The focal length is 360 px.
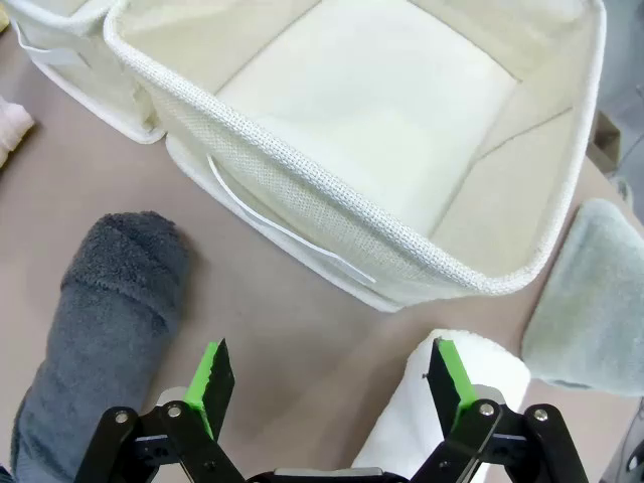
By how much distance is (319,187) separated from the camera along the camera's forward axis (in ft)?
0.388

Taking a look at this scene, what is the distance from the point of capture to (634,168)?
120.4cm

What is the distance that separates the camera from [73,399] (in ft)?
0.519

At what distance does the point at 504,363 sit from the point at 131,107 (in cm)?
28.3

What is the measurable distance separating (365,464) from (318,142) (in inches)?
9.05

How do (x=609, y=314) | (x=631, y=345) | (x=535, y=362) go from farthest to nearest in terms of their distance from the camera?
(x=535, y=362), (x=609, y=314), (x=631, y=345)

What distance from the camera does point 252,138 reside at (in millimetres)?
117

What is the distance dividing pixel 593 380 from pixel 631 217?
9.73 inches

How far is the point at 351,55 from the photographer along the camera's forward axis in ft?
0.939

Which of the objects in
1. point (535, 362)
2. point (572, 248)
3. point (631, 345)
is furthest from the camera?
point (572, 248)

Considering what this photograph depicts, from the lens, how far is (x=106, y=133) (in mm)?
252

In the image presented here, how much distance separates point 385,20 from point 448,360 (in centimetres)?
31.5

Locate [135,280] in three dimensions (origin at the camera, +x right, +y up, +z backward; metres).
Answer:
(-0.103, -0.016, -0.184)

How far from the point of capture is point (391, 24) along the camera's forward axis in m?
0.298

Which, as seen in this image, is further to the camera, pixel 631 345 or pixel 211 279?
pixel 211 279

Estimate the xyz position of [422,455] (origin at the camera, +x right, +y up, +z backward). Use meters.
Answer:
(0.055, -0.114, -0.176)

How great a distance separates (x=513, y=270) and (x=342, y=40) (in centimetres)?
25.6

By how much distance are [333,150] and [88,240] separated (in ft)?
0.601

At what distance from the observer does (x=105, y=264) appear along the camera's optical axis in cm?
17.8

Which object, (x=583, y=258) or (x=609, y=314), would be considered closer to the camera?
(x=609, y=314)

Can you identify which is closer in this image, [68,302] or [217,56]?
[68,302]

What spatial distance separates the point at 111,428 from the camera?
0.268ft

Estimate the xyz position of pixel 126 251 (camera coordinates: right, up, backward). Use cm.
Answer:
(-11.0, 0.0, -18.6)
